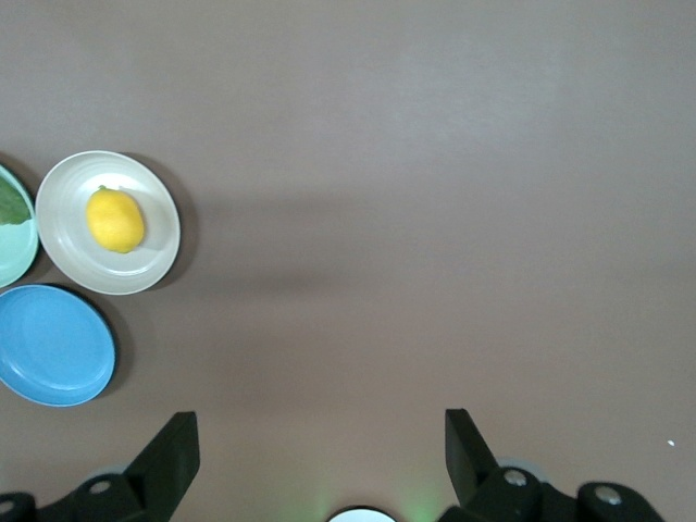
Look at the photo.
(1) what depth is the spot at <395, 127> at
(in m) Number only.
Solution: 0.537
(2) I want to know how far the spot at <22, 364> is from the camera. (in m) Number only.
Solution: 0.619
(3) Estimate depth: the spot at <151, 138>. (in m) Number only.
Solution: 0.557
(4) What is the Euclidean distance between the spot at <151, 138> and the spot at <193, 199>, in m? Number only.
Solution: 0.095
(5) the depth at the spot at <193, 199>, in m? Number only.
Solution: 0.573
(6) How far does the spot at <282, 314> lie from the point of view of this shot, in m? Number only.
Solution: 0.607
(7) The spot at <655, 277> and the spot at <23, 438>: distance, in m? Number only.
Solution: 0.994
(8) checking depth order, the spot at <23, 438> or the spot at <655, 277> nearer the camera?
Solution: spot at <655, 277>
